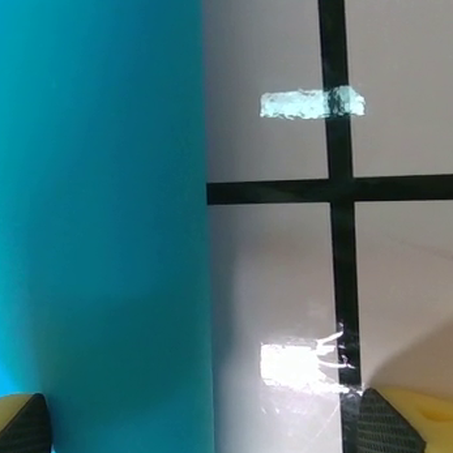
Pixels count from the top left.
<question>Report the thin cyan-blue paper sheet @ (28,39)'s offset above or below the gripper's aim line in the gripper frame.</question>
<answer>6.3 centimeters up</answer>
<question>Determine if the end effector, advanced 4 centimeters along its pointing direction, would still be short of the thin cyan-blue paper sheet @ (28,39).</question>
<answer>No</answer>
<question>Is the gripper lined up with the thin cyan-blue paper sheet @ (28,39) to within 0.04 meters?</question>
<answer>No</answer>
